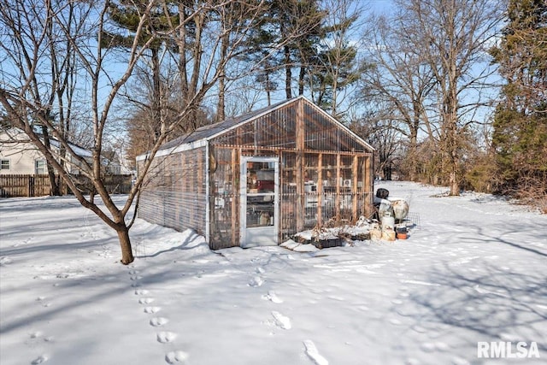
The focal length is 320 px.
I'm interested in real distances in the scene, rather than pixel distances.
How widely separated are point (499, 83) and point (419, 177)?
959cm

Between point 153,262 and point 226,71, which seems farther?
point 226,71

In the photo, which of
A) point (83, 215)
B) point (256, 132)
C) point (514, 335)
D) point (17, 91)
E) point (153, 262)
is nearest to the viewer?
point (514, 335)

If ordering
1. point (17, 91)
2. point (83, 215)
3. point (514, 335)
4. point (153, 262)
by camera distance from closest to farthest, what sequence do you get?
point (514, 335)
point (17, 91)
point (153, 262)
point (83, 215)

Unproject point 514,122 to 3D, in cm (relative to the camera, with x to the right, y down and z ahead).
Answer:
(1097, -273, 1452)

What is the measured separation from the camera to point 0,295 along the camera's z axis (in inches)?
152

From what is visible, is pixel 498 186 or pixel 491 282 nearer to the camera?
pixel 491 282

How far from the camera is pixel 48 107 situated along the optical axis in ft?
14.2

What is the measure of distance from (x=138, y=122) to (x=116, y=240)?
14.4 ft

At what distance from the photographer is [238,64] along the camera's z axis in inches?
374

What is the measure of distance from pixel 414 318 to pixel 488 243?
5.52 meters

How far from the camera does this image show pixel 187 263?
5.87 meters

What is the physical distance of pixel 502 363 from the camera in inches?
116

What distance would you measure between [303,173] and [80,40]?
532 cm

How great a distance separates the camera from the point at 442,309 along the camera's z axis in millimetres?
4074

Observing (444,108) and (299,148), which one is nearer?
(299,148)

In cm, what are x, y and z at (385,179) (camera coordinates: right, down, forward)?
(1267, -39, 3591)

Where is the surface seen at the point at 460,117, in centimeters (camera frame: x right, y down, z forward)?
(1087, -378, 1855)

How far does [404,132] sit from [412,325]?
23.2 meters

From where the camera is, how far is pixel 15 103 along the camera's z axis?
14.0 feet

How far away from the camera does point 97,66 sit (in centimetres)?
515

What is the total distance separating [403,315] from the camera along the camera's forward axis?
3869 mm

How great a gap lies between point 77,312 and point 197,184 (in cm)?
411
